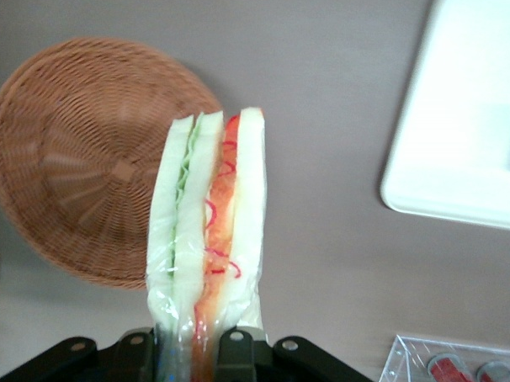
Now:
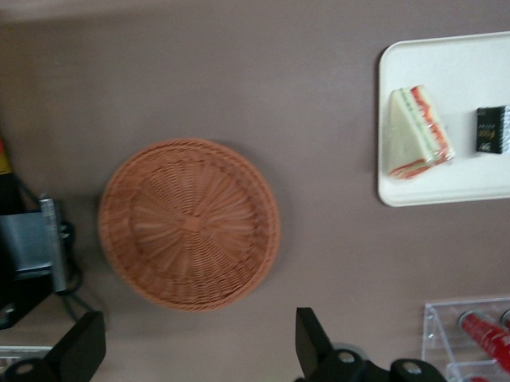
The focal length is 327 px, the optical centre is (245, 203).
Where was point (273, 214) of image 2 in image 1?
hidden
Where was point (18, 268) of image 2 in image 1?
out of view
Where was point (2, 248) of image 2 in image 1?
out of view
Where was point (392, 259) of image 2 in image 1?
[373, 275]
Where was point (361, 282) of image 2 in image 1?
[328, 294]
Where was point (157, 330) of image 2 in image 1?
[61, 295]
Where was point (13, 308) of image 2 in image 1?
out of view
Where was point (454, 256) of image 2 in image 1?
[448, 288]
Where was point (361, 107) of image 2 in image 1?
[391, 65]
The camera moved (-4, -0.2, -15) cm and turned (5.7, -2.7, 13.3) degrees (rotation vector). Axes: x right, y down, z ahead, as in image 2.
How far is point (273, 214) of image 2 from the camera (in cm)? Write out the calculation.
Same point in image 1: hidden, so can't triangulate
Estimated depth ≈ 52.0 cm
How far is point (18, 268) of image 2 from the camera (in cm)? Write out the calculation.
Same point in image 1: out of view, so can't triangulate
Estimated depth ≈ 53.4 cm
